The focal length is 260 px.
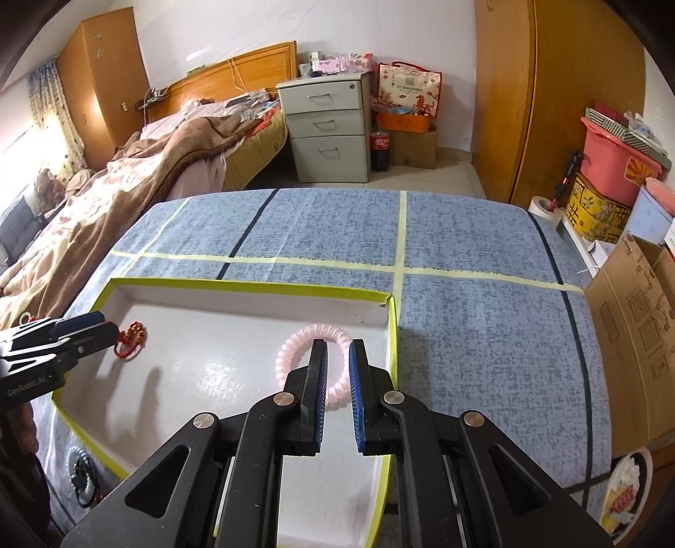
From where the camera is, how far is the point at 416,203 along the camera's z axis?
0.837 ft

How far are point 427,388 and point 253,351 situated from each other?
115 millimetres

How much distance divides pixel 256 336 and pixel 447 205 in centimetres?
22.5

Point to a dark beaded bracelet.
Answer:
[82,471]

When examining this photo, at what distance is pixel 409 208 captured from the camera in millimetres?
250

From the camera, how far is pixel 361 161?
1195 mm

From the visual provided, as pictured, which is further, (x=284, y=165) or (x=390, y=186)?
(x=284, y=165)

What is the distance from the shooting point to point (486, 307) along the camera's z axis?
0.168 m

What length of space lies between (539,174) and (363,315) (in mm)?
934

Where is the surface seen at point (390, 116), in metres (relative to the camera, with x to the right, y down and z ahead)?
(0.293, -0.887, 1.149)

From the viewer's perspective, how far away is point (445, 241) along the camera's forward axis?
21.5 centimetres

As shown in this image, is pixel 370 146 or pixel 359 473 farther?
pixel 370 146

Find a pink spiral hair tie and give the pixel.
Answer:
(283, 358)

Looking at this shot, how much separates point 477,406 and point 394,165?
58.68 inches

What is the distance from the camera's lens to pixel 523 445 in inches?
3.97

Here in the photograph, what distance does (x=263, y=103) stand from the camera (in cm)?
116.3

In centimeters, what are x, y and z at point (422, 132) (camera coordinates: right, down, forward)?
(47.6, -82.4, 118.8)

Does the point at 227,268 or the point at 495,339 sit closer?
the point at 495,339

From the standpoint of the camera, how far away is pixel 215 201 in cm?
31.7
